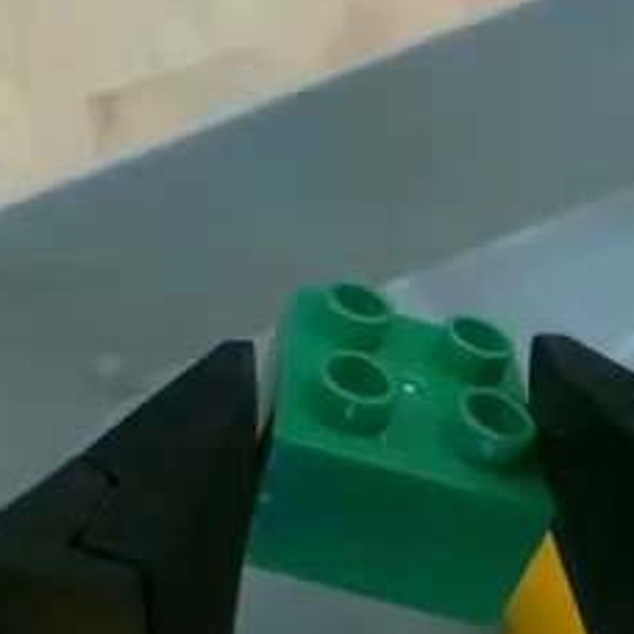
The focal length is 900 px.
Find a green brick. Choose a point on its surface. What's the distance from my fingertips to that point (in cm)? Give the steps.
Where the fingertips would meet: pixel (388, 372), depth ≈ 10.9 cm
Green brick: pixel (404, 501), depth ≈ 9.4 cm
Ahead = object depth - fingertip depth = 9.4 - 10.9 = -1.5 cm
Right of the fingertips ≈ 0.0 cm
Down from the fingertips ≈ 1.1 cm
Distance = √(ahead² + right² + down²) = √((-1.5)² + 0.0² + 1.1²) = 1.9 cm
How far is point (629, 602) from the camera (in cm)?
7.8
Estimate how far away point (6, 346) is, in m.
0.140
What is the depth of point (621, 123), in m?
0.161
